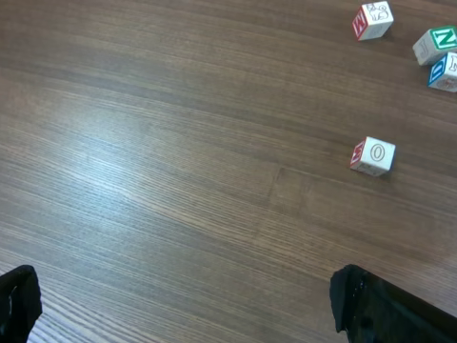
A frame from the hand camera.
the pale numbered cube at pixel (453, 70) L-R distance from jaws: right: 11.9 inches
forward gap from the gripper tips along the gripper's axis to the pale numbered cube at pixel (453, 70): 11.8 inches
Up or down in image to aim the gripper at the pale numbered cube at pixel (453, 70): up
